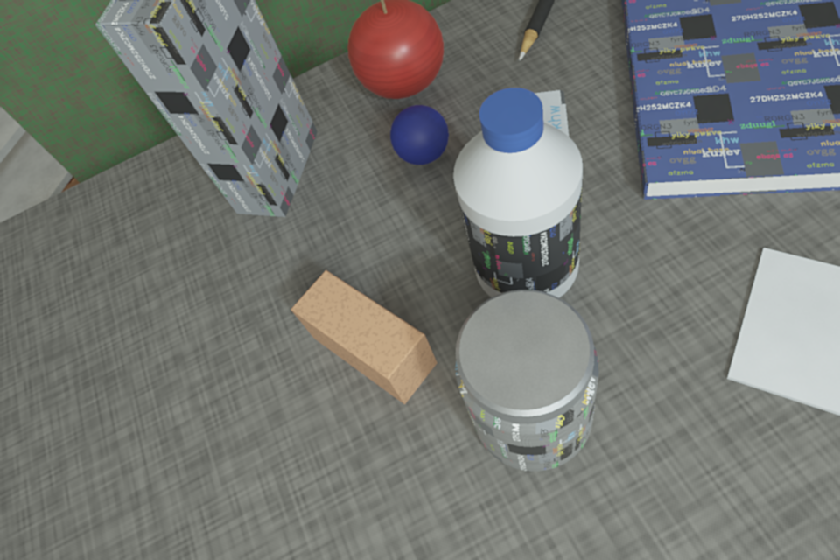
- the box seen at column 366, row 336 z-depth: 365 millimetres
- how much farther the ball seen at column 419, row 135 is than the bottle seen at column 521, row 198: 128 millimetres
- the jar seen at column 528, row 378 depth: 280 millimetres
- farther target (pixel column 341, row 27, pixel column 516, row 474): pixel column 341, row 27
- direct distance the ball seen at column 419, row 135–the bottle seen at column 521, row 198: 151 millimetres
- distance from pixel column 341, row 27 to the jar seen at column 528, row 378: 776 millimetres
